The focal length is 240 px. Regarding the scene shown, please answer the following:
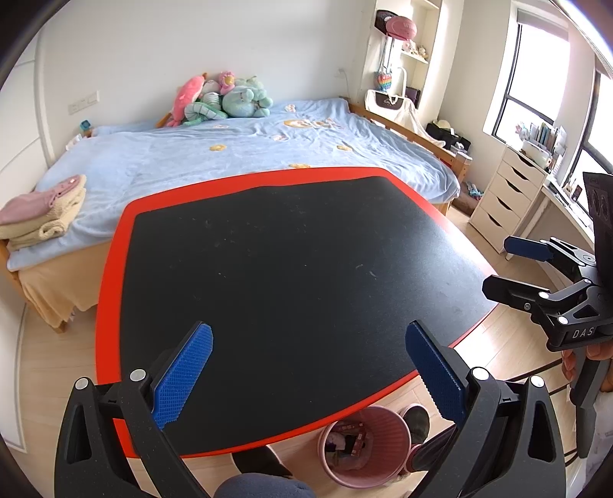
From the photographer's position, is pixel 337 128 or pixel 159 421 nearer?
pixel 159 421

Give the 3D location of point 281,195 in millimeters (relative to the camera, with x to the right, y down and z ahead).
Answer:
(-60, -136, 480)

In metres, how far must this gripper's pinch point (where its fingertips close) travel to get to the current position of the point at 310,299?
0.19

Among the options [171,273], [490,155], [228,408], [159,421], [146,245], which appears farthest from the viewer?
[490,155]

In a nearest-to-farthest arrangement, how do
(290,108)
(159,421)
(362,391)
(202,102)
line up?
(159,421)
(362,391)
(202,102)
(290,108)

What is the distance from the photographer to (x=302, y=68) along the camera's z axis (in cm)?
122.6

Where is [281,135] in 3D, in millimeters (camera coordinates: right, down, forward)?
(-127, -562, 956)

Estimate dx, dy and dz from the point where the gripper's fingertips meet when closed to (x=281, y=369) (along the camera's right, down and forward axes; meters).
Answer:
(-0.032, 0.089, 0.114)

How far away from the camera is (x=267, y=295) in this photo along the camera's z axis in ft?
1.02

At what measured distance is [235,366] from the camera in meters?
0.24

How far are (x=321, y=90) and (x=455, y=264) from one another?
63.22 inches

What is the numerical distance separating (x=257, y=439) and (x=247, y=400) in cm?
4.6

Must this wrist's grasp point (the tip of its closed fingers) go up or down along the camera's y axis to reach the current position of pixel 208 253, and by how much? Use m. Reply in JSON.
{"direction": "up", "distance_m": 0.044}

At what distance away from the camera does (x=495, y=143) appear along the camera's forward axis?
142.4 centimetres

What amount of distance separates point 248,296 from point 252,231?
131 millimetres

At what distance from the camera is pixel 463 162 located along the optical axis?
32.74 inches

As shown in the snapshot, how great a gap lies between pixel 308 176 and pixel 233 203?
0.21 m

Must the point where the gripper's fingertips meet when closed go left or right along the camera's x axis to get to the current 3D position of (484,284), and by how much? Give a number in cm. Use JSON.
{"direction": "right", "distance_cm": 12.5}

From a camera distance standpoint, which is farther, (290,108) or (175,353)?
(290,108)

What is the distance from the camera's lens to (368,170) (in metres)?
0.63

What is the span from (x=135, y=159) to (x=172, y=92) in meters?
0.73

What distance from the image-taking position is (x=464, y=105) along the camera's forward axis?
149.7cm

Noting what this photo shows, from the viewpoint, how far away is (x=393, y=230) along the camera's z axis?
1.456 ft

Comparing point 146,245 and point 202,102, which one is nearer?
point 146,245

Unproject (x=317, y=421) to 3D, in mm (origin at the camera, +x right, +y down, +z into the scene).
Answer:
(8, 170, 207)

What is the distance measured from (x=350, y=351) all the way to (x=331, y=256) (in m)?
0.16

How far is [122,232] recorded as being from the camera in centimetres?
35.3
